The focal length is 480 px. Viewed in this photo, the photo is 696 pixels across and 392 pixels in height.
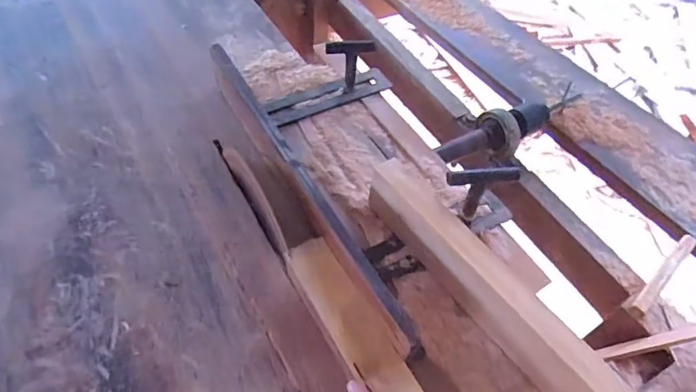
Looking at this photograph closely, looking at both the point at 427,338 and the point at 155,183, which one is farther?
the point at 155,183

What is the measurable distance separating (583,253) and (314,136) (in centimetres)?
50.4

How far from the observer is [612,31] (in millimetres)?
1956

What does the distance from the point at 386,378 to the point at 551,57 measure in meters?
0.884

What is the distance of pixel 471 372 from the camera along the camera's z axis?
60.4 centimetres

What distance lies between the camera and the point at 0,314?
0.615 m

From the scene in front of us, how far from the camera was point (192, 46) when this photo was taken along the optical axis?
91.2cm

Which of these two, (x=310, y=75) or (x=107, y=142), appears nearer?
(x=107, y=142)

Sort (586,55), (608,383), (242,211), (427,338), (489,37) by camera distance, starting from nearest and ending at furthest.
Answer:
1. (608,383)
2. (427,338)
3. (242,211)
4. (489,37)
5. (586,55)

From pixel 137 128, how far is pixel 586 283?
81.4cm

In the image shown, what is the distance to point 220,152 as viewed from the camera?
0.780m

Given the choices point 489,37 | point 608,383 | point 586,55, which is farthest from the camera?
point 586,55

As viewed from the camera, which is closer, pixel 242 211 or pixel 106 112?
pixel 242 211

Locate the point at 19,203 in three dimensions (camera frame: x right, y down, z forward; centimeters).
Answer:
(-48.3, 1.0, 70.9)

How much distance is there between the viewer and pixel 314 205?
646mm

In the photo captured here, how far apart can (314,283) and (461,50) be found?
75.2cm

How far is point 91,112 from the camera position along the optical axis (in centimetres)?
81.7

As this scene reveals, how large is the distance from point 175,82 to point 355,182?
388 millimetres

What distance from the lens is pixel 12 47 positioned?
0.895 metres

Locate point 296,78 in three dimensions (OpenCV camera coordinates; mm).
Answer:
(-93, -214, 882)

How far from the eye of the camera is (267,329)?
616 mm

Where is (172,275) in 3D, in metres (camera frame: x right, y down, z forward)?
(-0.238, 0.108, 0.655)

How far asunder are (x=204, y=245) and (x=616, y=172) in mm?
752
